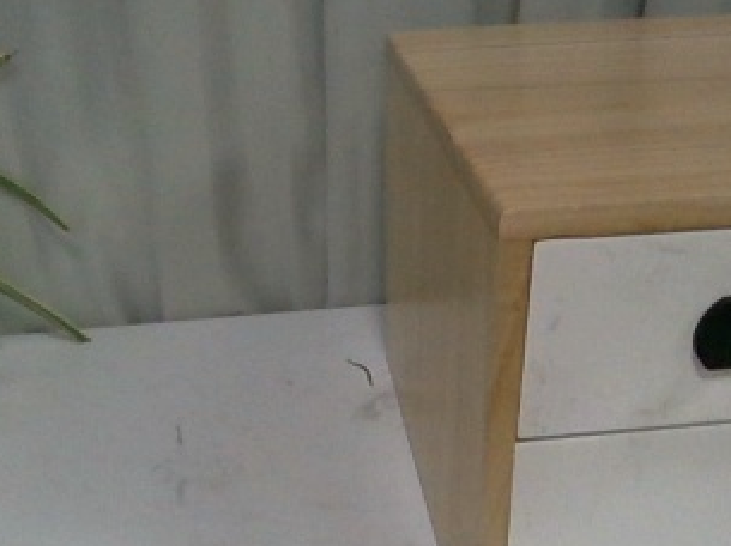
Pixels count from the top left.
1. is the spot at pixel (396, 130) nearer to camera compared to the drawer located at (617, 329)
no
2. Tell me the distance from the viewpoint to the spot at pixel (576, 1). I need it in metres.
0.598 metres
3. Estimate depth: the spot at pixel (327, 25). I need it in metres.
0.584 metres
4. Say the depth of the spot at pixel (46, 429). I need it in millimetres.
556 millimetres
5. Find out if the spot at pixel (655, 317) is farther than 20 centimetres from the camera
yes
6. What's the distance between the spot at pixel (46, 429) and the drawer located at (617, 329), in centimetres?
36.4 centimetres
